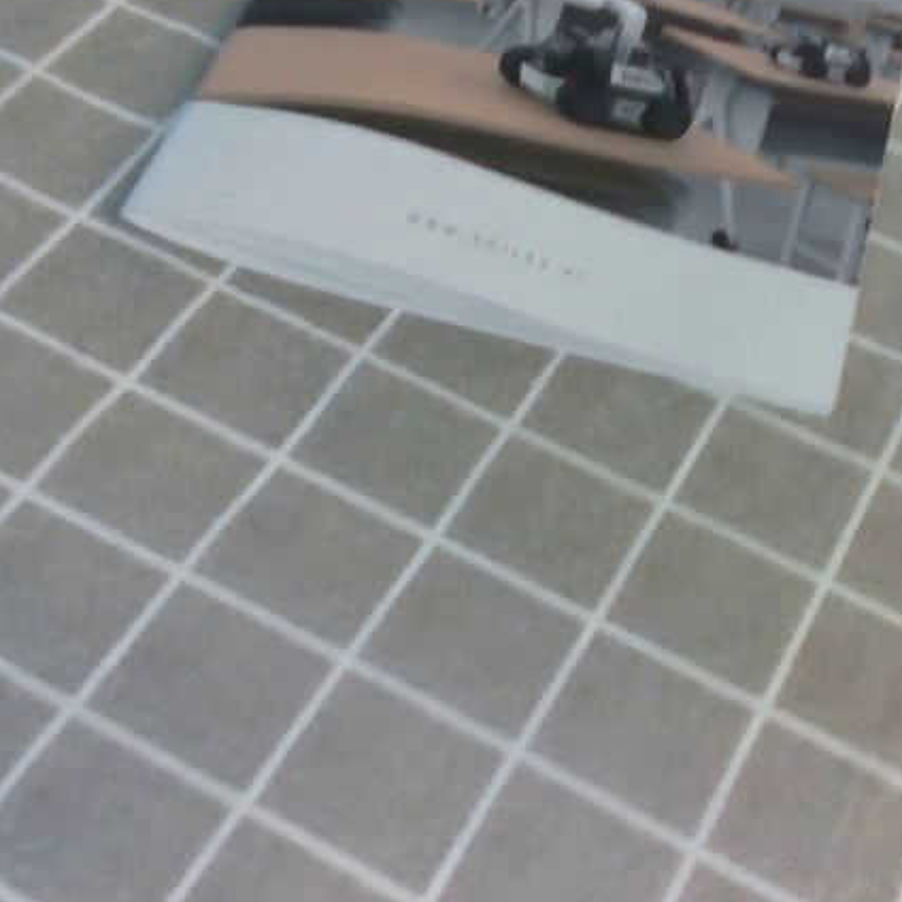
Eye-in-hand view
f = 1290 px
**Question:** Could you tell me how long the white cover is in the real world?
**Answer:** 207 mm.

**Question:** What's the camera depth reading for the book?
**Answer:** 397 mm.

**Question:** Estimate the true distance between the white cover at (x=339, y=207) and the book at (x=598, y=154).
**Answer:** 81 mm.

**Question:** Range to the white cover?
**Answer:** 372 mm.

